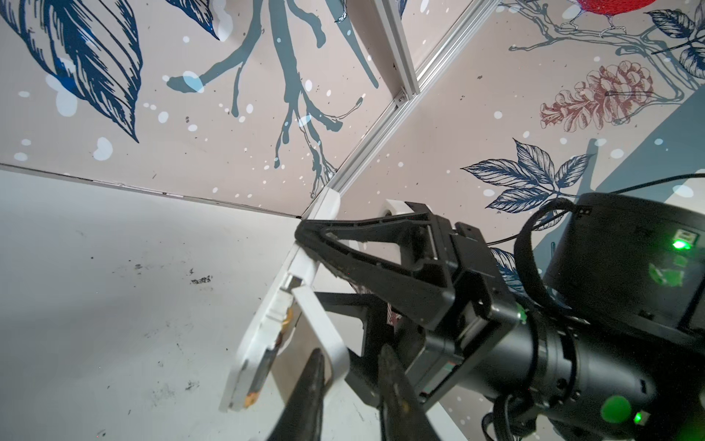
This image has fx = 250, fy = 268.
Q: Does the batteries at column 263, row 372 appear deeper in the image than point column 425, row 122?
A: no
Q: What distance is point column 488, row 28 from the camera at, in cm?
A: approx. 57.8 centimeters
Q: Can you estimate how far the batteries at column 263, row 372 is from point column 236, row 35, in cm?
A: approx. 38.2 centimeters
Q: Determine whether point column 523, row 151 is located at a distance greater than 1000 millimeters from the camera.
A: no
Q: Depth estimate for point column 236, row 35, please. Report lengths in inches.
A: approx. 12.9 inches
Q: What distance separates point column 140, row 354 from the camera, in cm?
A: approx. 20.1 centimeters
